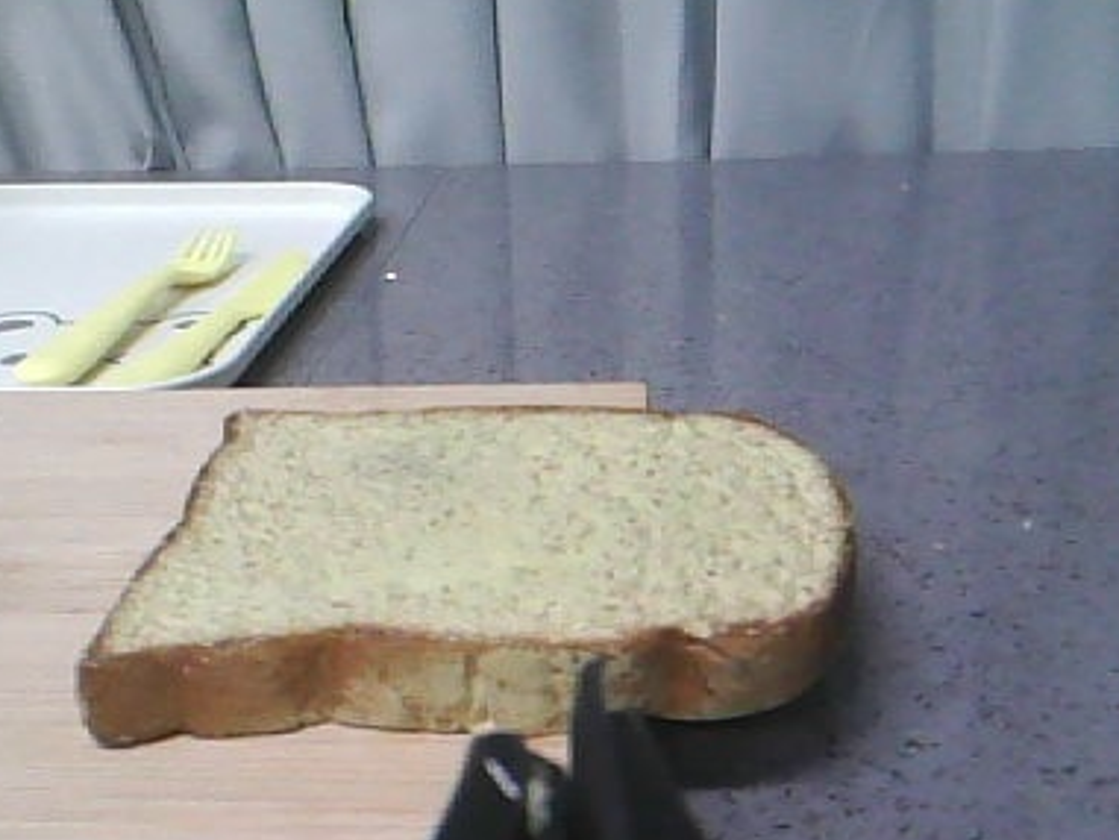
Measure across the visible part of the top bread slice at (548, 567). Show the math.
Actual span ≈ 14.0 cm
Endpoints: (133, 580), (852, 559)
Span in the image = √((852 − 133)² + (580 − 559)²) = 719 px
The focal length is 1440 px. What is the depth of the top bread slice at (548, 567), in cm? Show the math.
Depth = focal length × actual span ÷ span in the image = 1440 × 14.0 ÷ 719 = 28.0 cm
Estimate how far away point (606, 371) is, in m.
0.475
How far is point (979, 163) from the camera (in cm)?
71.7
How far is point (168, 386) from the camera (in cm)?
43.5
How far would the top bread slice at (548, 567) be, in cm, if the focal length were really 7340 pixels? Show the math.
Depth = focal length × actual span ÷ span in the image = 7340 × 14.0 ÷ 719 = 142.9 cm
